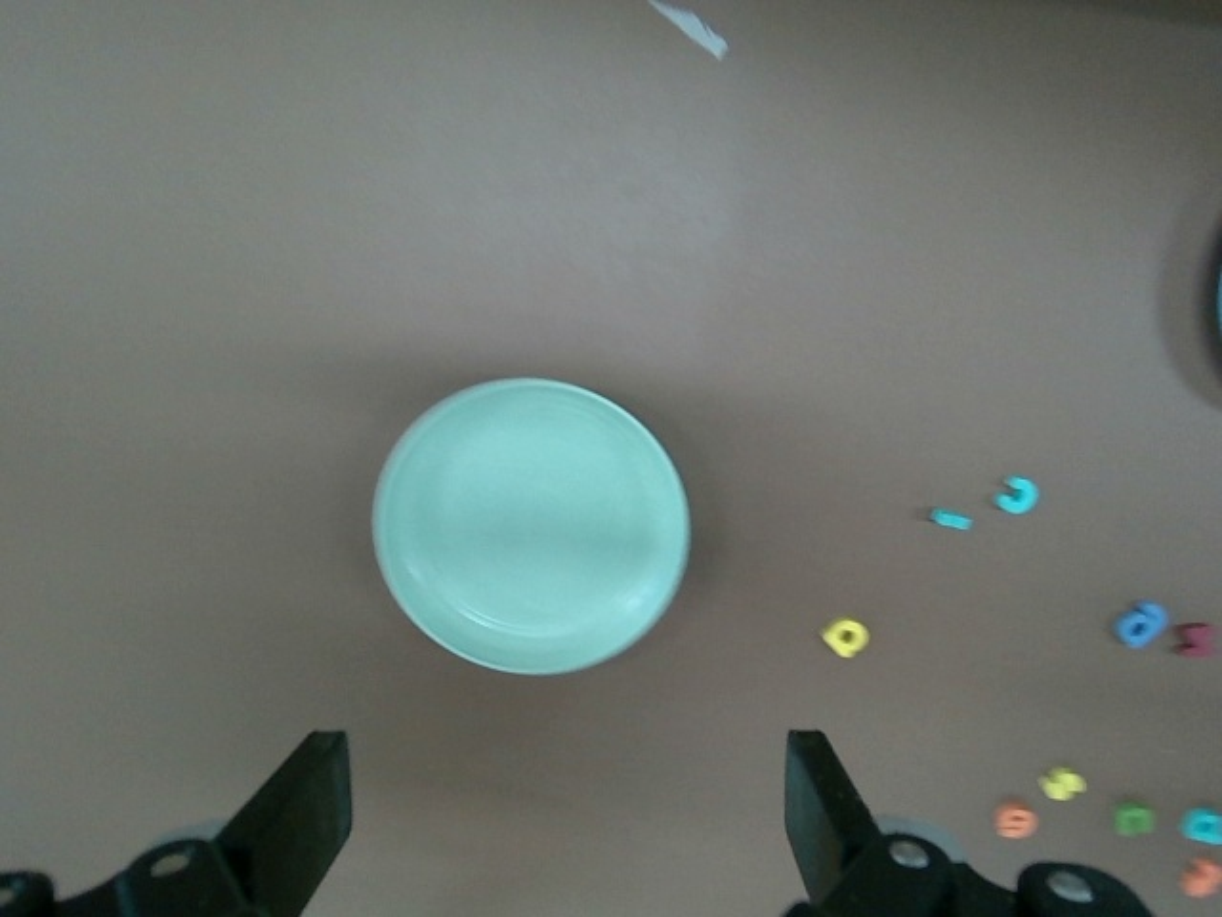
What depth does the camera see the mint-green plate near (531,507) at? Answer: About 0.491 meters.
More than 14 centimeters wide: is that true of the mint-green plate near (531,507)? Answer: yes
